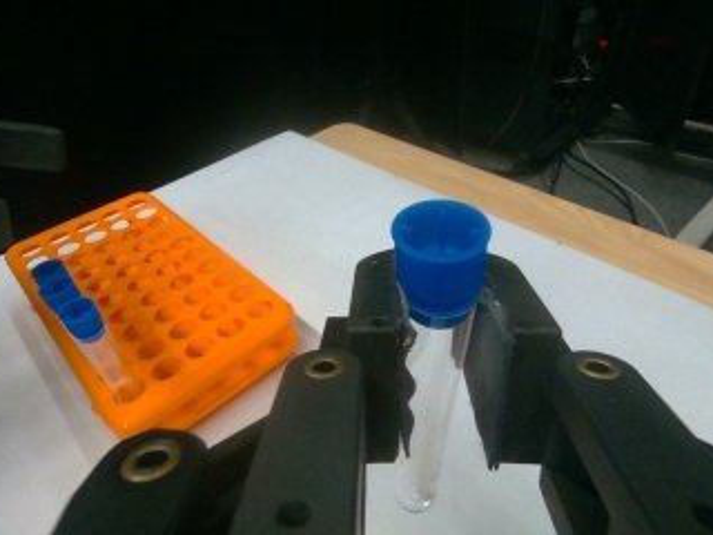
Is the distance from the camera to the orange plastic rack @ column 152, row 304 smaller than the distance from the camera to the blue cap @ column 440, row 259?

nope

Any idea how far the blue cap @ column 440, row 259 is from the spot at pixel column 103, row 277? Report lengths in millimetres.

Looks like 359 mm.

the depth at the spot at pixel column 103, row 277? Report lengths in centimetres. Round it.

Somewhere near 37 cm.

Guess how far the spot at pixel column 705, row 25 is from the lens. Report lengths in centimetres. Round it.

I'd estimate 125 cm.

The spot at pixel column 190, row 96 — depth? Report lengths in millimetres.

The depth is 1164 mm.

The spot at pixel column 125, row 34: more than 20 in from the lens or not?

yep

